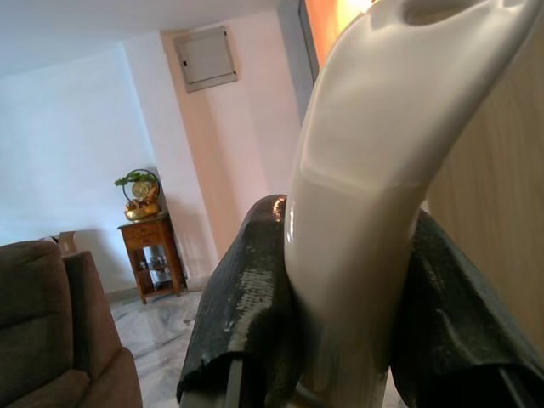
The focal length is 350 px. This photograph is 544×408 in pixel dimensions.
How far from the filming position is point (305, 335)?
0.207 ft

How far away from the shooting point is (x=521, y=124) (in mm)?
1008

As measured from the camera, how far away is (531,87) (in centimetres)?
99.4

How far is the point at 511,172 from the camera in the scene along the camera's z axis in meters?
1.028

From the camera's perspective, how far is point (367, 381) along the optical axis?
0.068m

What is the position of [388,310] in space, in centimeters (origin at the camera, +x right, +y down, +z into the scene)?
(2.0, 2.0, 6.0)

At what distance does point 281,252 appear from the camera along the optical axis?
61mm

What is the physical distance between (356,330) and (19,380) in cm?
119.0

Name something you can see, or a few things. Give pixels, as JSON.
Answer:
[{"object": "small wooden side table", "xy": [153, 256]}]

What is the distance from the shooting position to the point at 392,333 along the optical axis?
0.207 ft

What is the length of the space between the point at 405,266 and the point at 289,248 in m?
0.020

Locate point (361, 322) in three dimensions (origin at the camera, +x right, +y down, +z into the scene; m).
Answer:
(0.016, 0.022, 0.061)

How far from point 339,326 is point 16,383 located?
46.96 inches

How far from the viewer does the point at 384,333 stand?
2.47 inches
